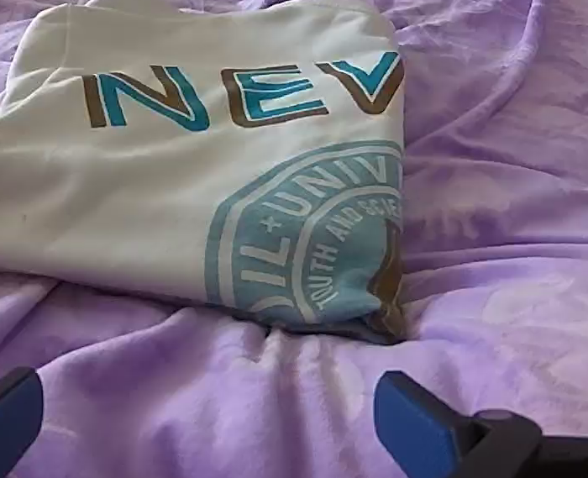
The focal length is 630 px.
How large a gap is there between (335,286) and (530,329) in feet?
0.284

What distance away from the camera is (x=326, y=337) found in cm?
25.2

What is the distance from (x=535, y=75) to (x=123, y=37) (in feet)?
1.033

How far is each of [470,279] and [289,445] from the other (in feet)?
0.425

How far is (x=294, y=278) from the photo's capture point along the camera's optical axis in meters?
0.264

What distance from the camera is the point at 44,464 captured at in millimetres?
167

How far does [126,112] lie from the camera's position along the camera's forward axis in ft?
1.090

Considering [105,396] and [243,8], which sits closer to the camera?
[105,396]

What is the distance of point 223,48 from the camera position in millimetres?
434

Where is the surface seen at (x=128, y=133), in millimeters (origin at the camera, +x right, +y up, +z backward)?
(-86, 55, -319)

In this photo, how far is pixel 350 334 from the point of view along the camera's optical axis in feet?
0.850

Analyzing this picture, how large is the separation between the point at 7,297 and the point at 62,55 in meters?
0.196

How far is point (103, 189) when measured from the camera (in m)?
0.279

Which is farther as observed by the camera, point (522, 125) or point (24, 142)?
point (522, 125)

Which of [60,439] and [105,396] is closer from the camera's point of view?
[60,439]

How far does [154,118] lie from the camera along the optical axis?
0.338m

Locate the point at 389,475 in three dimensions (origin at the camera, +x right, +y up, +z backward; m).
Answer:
(0.028, -0.066, -0.169)

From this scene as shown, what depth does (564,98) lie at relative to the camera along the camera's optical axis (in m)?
0.451

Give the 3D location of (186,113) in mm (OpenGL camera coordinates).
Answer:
(-60, 71, -352)

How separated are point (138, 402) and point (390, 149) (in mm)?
194

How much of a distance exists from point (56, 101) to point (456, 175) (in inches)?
9.00

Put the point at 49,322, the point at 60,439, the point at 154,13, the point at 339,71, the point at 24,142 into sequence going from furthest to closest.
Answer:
the point at 154,13
the point at 339,71
the point at 24,142
the point at 49,322
the point at 60,439

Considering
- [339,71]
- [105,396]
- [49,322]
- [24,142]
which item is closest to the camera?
[105,396]
